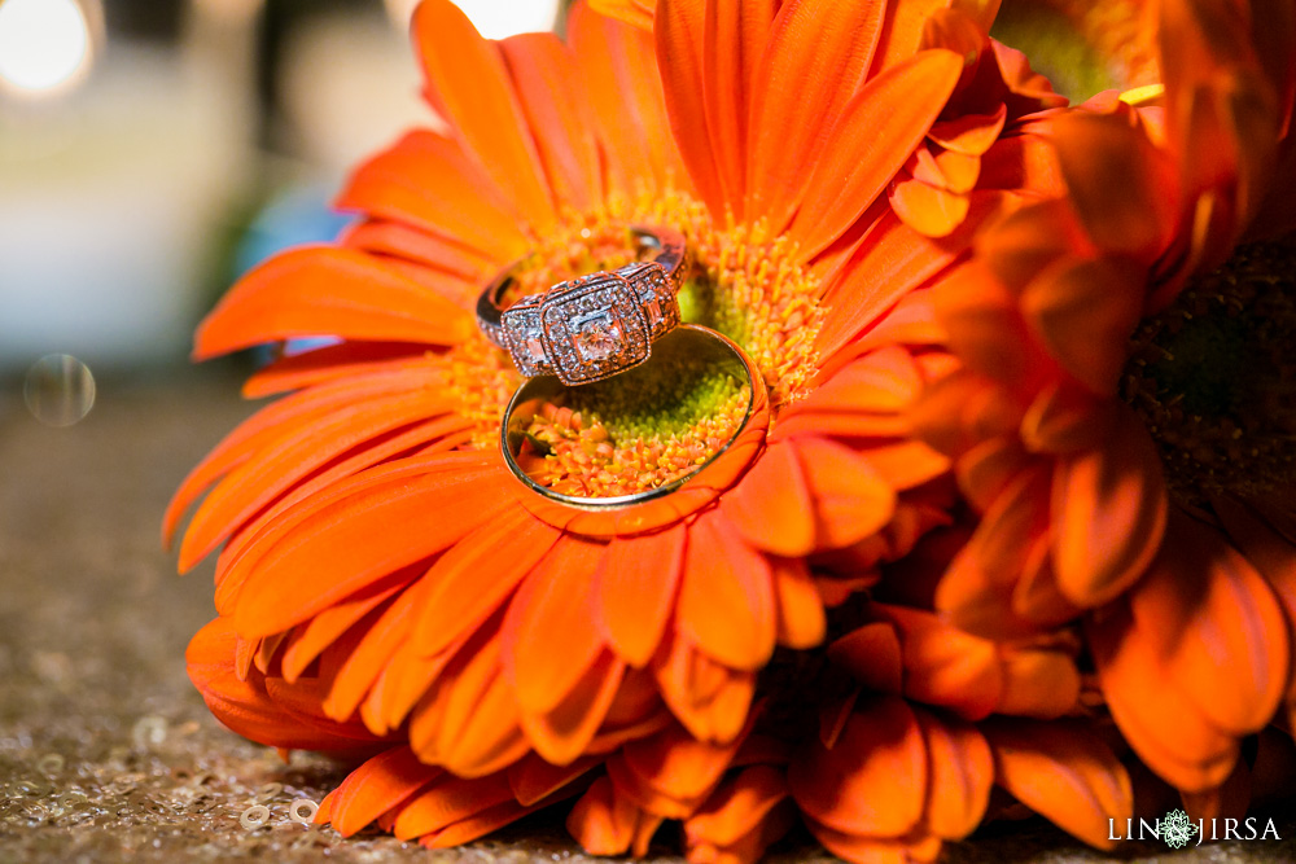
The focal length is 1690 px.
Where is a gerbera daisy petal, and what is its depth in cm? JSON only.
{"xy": [328, 303], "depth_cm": 14.4}
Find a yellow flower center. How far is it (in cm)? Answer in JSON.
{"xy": [655, 394], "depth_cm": 13.8}
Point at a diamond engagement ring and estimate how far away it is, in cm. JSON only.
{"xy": [591, 315], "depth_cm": 13.0}
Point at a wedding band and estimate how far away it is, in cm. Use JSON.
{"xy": [661, 495], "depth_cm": 11.8}
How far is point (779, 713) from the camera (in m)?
0.118
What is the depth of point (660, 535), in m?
0.115
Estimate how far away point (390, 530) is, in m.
0.118
